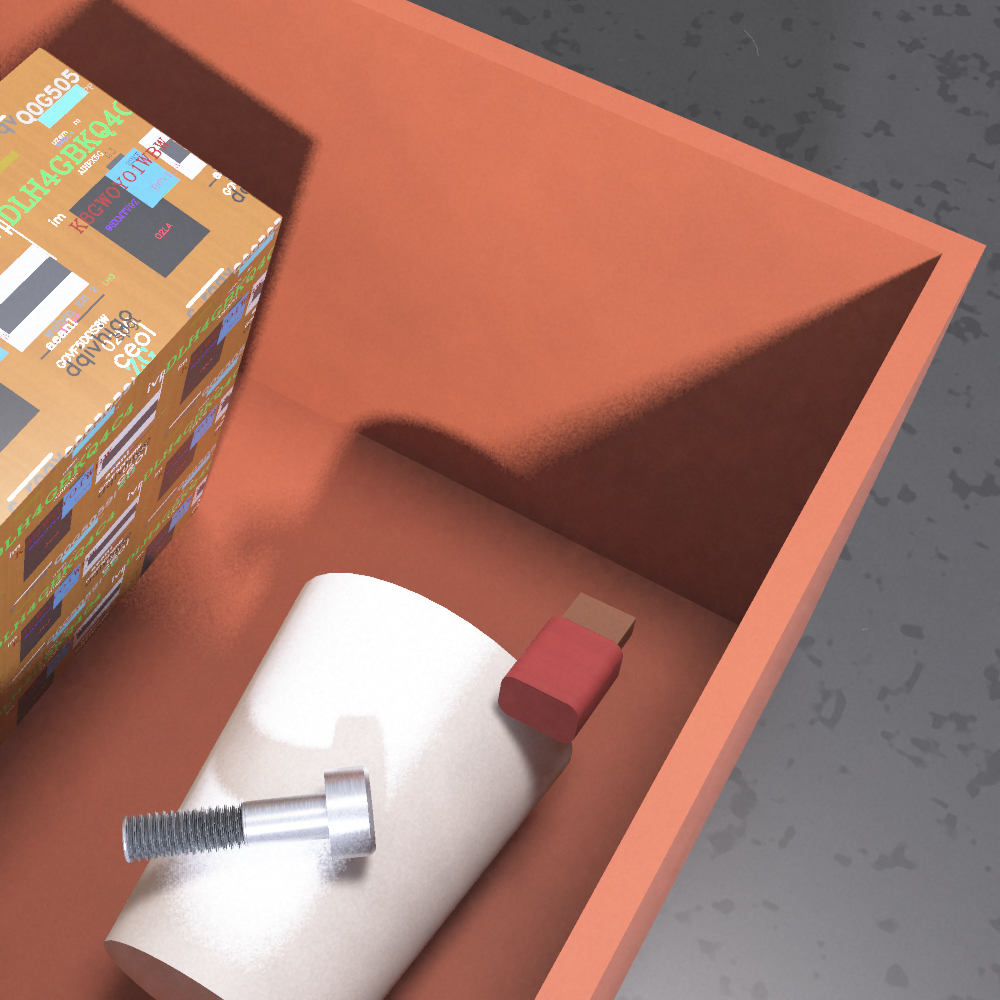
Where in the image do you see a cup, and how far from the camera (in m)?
(429, 794), 0.334 m

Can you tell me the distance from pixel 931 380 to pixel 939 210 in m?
0.08

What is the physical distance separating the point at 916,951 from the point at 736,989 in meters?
0.05

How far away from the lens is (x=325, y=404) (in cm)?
47.0

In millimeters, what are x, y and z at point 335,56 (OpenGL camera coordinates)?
(-39, 104, -349)

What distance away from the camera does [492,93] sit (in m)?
0.33

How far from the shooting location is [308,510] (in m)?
0.46

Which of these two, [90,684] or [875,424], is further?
[90,684]

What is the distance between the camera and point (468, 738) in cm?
34.0

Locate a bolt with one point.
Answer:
(265, 822)

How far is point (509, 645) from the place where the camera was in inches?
17.10

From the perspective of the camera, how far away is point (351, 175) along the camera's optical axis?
0.38 metres

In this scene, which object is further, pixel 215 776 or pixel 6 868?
pixel 6 868

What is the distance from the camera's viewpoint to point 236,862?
0.32m

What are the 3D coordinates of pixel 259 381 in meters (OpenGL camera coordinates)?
(-0.078, 0.038, -0.481)

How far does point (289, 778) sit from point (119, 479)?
7.7 centimetres

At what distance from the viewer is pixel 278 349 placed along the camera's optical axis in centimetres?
46.0

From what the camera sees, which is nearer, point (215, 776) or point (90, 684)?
point (215, 776)

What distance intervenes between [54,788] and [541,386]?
0.17 metres
